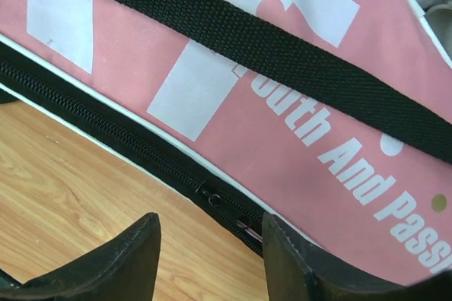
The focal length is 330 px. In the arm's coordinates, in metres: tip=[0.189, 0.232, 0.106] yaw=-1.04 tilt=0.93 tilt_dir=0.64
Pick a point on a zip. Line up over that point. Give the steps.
Zip: at (240, 217)
Where the gripper would land: (224, 210)
Gap right in the image ≈ 0.017 m
Gap up in the image ≈ 0.000 m
Image right, in the arm's axes = (cos(yaw), sin(yaw)) = (cos(-1.04), sin(-1.04)) = (0.506, -0.862)
Image up, in the arm's axes = (-sin(yaw), cos(yaw)) = (0.862, 0.506)
Move = gap right × image right + gap up × image up = 0.017 × (0.506, -0.862) + 0.000 × (0.862, 0.506) = (0.009, -0.015) m
Goal = tip + move = (0.189, 0.232) + (0.009, -0.015) = (0.198, 0.217) m
Distance to move = √(0.009² + (-0.015)²) = 0.017 m
Lined up before moving (within 0.02 m)? 0.017 < 0.02, so yes
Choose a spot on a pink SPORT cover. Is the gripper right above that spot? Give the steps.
Pink SPORT cover: at (383, 204)
Where the gripper would land: (224, 210)
Gap right in the image ≈ 0.092 m
Gap up in the image ≈ 0.006 m
Image right, in the arm's axes = (cos(yaw), sin(yaw)) = (cos(-1.04), sin(-1.04)) = (0.506, -0.862)
Image up, in the arm's axes = (-sin(yaw), cos(yaw)) = (0.862, 0.506)
Move = gap right × image right + gap up × image up = 0.092 × (0.506, -0.862) + 0.006 × (0.862, 0.506) = (0.052, -0.076) m
Goal = tip + move = (0.189, 0.232) + (0.052, -0.076) = (0.241, 0.156) m
Distance to move = √(0.052² + (-0.076)²) = 0.092 m
Lined up (within 0.02 m)? 0.092 ≥ 0.02, so no
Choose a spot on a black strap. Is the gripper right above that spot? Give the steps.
Black strap: at (231, 32)
Where the gripper would land: (224, 210)
Gap right in the image ≈ 0.017 m
Gap up in the image ≈ 0.083 m
Image right, in the arm's axes = (cos(yaw), sin(yaw)) = (cos(-1.04), sin(-1.04)) = (0.506, -0.862)
Image up, in the arm's axes = (-sin(yaw), cos(yaw)) = (0.862, 0.506)
Move = gap right × image right + gap up × image up = 0.017 × (0.506, -0.862) + 0.083 × (0.862, 0.506) = (0.080, 0.027) m
Goal = tip + move = (0.189, 0.232) + (0.080, 0.027) = (0.269, 0.259) m
Distance to move = √(0.080² + 0.027²) = 0.084 m
Lined up (within 0.02 m)? 0.084 ≥ 0.02, so no
